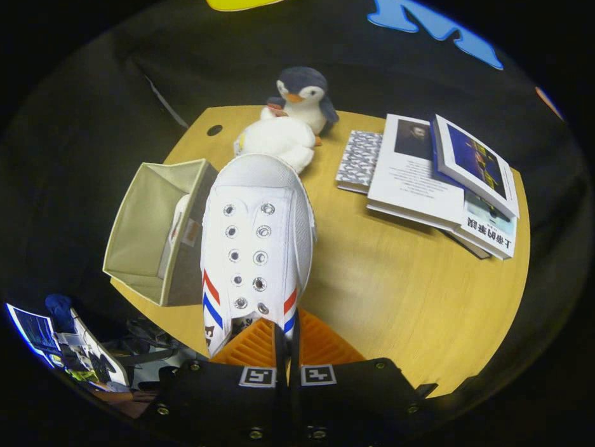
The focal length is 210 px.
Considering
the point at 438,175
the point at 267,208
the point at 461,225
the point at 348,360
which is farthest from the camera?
the point at 438,175

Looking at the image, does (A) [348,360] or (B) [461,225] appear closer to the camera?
(A) [348,360]

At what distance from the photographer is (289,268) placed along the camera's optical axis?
0.391 feet

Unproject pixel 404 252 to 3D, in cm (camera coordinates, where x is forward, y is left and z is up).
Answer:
(35.9, -20.5, -6.2)

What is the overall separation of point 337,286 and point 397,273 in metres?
0.118

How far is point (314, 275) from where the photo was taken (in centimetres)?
37.9

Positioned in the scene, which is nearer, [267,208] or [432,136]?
[267,208]

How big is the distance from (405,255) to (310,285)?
7.65 inches

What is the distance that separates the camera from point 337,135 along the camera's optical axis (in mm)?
480

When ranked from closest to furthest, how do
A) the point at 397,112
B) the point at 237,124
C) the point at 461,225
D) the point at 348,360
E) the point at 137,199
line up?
the point at 348,360, the point at 461,225, the point at 137,199, the point at 397,112, the point at 237,124

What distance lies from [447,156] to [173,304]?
0.498 metres

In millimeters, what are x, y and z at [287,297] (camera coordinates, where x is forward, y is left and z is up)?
(117, 5, -51)

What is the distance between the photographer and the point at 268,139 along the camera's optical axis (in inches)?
14.35

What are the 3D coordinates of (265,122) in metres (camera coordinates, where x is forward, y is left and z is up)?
(0.373, 0.061, 0.235)

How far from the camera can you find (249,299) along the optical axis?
11.7 cm

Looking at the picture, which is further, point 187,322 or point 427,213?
point 187,322

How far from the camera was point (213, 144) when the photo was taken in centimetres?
54.9

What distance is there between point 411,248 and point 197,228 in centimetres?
38.5

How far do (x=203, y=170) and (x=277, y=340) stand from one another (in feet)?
0.969

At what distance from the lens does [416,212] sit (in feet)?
0.946

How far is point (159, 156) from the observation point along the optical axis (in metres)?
0.864

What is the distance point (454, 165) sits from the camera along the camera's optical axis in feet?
0.826

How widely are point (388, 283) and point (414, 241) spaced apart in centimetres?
10.8
